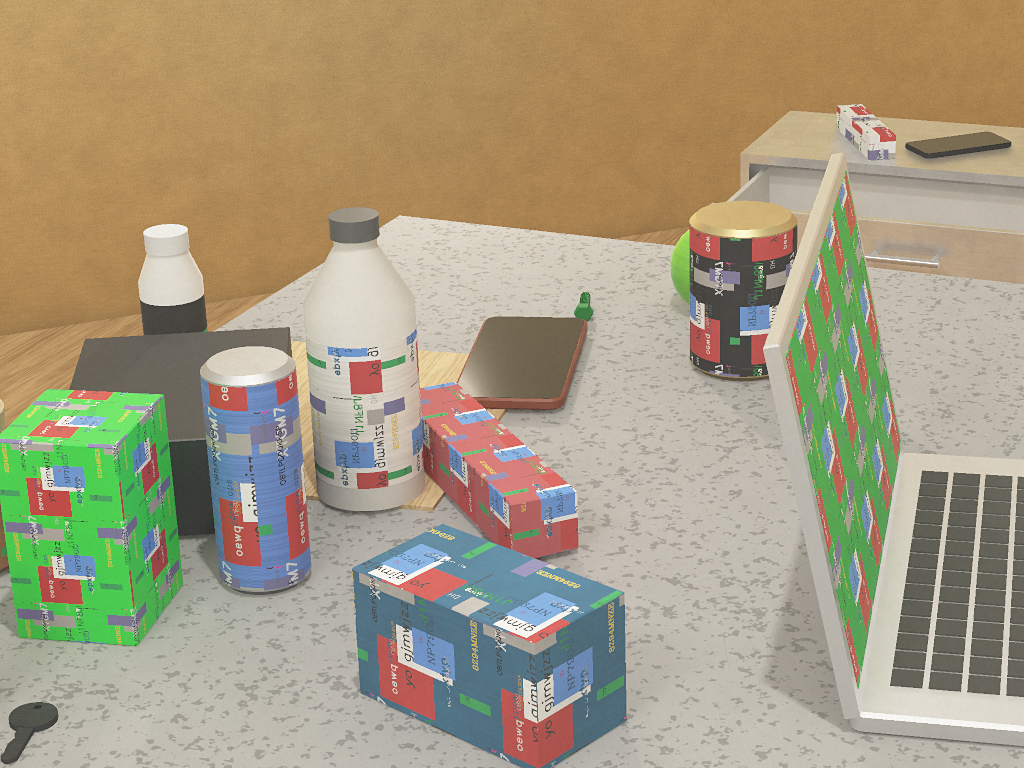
[request] Distance between the can at [737, 284] and the bottle at [363, 372] please
[m]
[reply] 0.31 m.
[request] Distance between the bolt at [584, 307] and the key at [27, 726] please
[m]
[reply] 0.64 m.
[request] Distance between pixel [910, 722] and pixel [597, 374] please
[m]
[reply] 0.51 m.
[request] Distance between pixel [901, 366] and pixel [721, 284] please
[m]
[reply] 0.15 m.
[request] Distance between pixel [256, 554] and pixel [800, 713] please
[m]
[reply] 0.32 m.
[request] Depth estimate for the bolt at [584, 307], please. [m]
[reply] 1.63 m.
